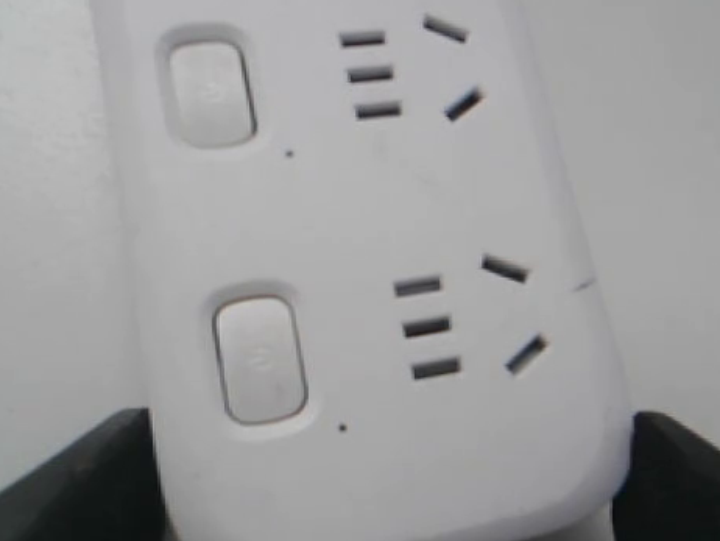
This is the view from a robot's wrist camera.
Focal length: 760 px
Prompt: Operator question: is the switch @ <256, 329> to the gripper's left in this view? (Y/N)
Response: Y

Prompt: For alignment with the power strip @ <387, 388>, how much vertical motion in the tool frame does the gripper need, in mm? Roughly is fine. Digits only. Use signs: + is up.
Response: 27

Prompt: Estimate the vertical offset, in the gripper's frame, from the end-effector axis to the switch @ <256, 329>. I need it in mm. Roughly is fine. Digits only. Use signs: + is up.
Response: 34

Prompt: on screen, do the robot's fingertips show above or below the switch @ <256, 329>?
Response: below

